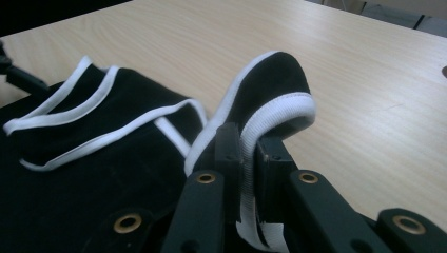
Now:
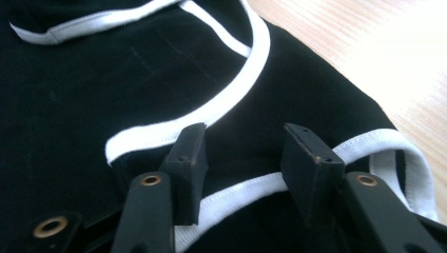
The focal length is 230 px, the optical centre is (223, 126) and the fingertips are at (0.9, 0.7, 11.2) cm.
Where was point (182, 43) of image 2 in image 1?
[152, 161]
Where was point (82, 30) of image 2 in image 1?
[74, 156]
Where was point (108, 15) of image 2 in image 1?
[95, 140]
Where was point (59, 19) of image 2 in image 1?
[57, 152]
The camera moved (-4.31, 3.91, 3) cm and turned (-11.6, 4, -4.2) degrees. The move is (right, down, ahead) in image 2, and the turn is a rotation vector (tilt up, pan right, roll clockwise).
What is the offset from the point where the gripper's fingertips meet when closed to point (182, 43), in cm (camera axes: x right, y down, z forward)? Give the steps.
Match in image 1: (152, 161)
Lens distortion: small
With the camera's turn undone = (152, 161) rotated by (11.6, -4, 4.2) degrees = (134, 108)
Disparity in y = 108 − 43 = 65 px
Pixels from centre = 108 − 126 = -18 px
Depth = (focal length × move down − pixels from centre × move ahead) / disparity = (230 × 3.91 − (-18) × 3) / 65 = (899.3 − (-54)) / 65 = 953.3 / 65 = 14.7 cm
Right of the camera = (x − centre x) × depth / focal length = (182 − 223) × 14.7 / 230 = -2.6 cm
Down from the camera = (y − centre y) × depth / focal length = (43 − 126) × 14.7 / 230 = -5.3 cm
Offset = (right, down, depth) − fingertips = (-2.6, -5.3, 14.7) − (0.9, 0.7, 11.2) = (-3.5, -6.0, 3.5) cm
Between the fingers? no
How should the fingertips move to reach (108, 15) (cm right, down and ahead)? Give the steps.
Match in image 1: (95, 140)
Lens distortion: small
With the camera's turn undone = (95, 140) rotated by (11.6, -4, 4.2) degrees = (72, 82)
Disparity in y = 82 − 15 = 67 px
Pixels from centre = 82 − 126 = -44 px
Depth = (focal length × move down − pixels from centre × move ahead) / disparity = (230 × 3.91 − (-44) × 3) / 67 = (899.3 − (-132)) / 67 = 1031.3 / 67 = 15.4 cm
Right of the camera = (x − centre x) × depth / focal length = (108 − 223) × 15.4 / 230 = -7.7 cm
Down from the camera = (y − centre y) × depth / focal length = (15 − 126) × 15.4 / 230 = -7.4 cm
Offset = (right, down, depth) − fingertips = (-7.7, -7.4, 15.4) − (0.9, 0.7, 11.2) = (-8.6, -8.1, 4.2) cm
Between the fingers? no
